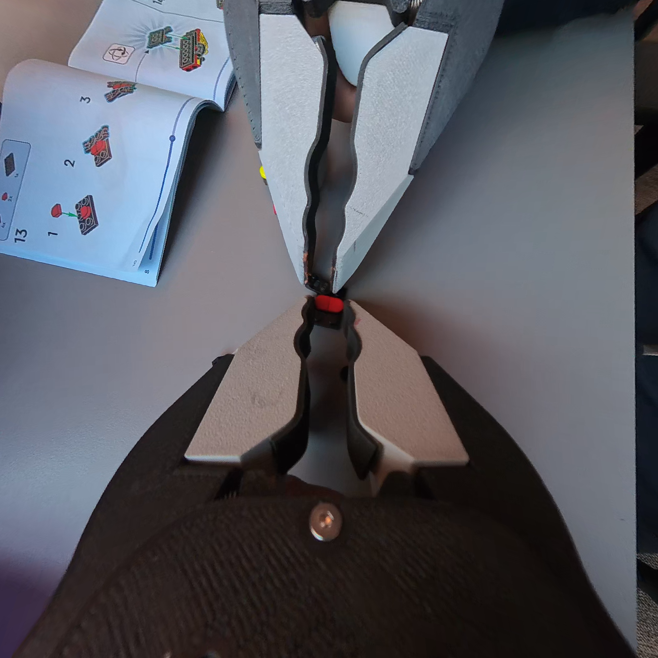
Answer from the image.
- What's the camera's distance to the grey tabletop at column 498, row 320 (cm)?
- 16.0 cm
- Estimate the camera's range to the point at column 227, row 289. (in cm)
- 15.4 cm
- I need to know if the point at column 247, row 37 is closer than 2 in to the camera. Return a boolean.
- False
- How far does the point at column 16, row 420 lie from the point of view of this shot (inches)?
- 5.2 in
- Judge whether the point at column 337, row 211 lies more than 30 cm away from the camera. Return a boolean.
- False
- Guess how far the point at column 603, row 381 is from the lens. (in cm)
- 15.5 cm
